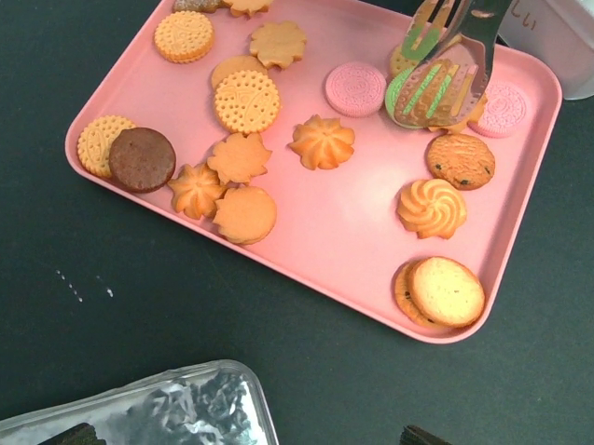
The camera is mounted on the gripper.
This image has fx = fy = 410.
Q: In comparison with the dark brown cookie at (142, 158), is the pink tray at (339, 244) positioned left or right in the photo?
A: right
Q: To bring the dark brown cookie at (142, 158) to the pale pink cookie at (356, 84), is the motion to the right or to the left in the image?
A: right
Q: Taking the orange cookie at (279, 37) as the starting point, is the dark brown cookie at (142, 158) up or down in the frame?
A: down
Q: Keeping the orange cookie at (279, 37) where it is, which way must the dark brown cookie at (142, 158) be moved to reach it, right or left?
A: right
